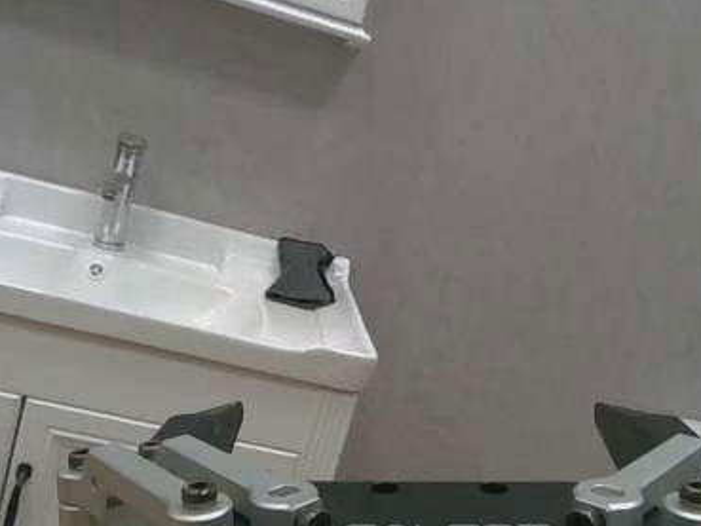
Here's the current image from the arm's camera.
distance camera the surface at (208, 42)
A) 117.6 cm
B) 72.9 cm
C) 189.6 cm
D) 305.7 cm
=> A
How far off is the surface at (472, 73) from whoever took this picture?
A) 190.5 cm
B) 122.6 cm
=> B
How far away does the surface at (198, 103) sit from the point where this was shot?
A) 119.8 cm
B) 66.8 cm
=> A
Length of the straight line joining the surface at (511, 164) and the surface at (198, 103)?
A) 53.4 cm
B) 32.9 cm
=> A
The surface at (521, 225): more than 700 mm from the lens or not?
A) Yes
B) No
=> A
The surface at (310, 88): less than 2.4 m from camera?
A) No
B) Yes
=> B
